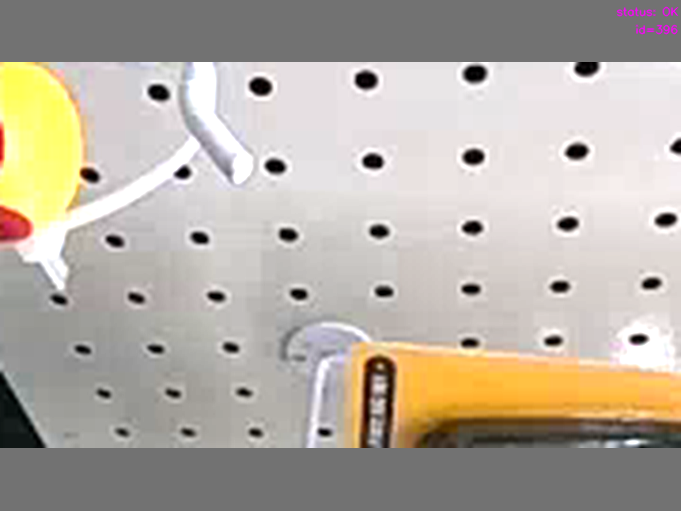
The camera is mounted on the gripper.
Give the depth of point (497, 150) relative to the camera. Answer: 236 mm.
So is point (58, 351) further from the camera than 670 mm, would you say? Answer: No.
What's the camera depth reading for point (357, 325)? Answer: 297 mm.
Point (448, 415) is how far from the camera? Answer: 220 mm.
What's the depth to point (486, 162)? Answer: 240 mm.
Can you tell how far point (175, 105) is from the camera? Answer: 227 mm.
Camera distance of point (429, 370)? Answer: 213 mm.
